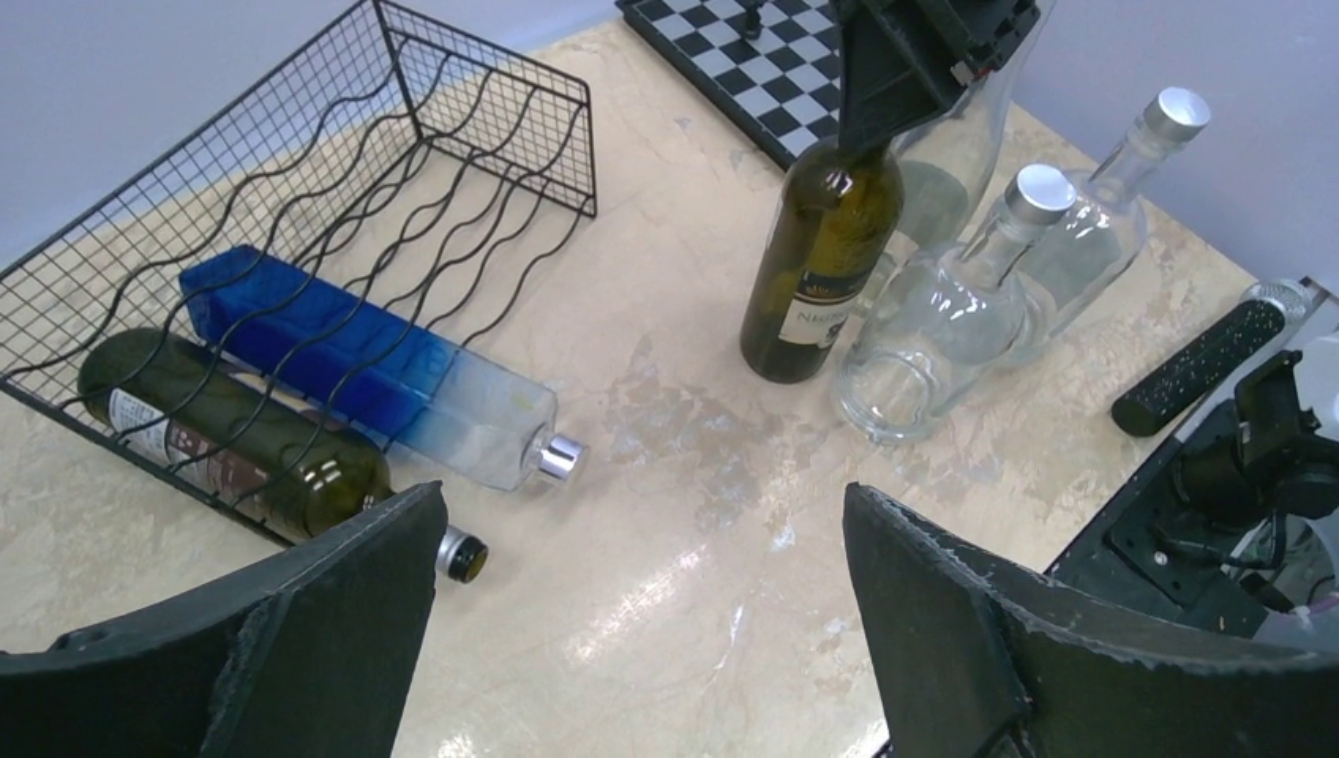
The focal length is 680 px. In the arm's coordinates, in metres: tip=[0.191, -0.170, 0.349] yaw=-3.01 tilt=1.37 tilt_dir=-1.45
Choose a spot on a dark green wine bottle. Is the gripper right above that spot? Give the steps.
Dark green wine bottle: at (821, 261)
Where the gripper would land: (626, 685)
Offset right in the picture: about 0.110 m
Offset up in the picture: about 0.224 m
Picture right, in the arm's axes = (cos(yaw), sin(yaw)) = (cos(-3.01), sin(-3.01)) = (-0.991, -0.131)
Picture up, in the arm's axes = (-sin(yaw), cos(yaw)) = (0.131, -0.991)
Move = offset right * picture right + offset up * picture up = 0.110 * (-0.991, -0.131) + 0.224 * (0.131, -0.991) = (-0.080, -0.236) m
Target = tip + move = (0.191, -0.170) + (-0.080, -0.236) = (0.111, -0.406) m
Length of the move = sqrt((-0.080)^2 + (-0.236)^2) = 0.249 m
Lined up (within 0.02 m)? 0.249 >= 0.02, so no
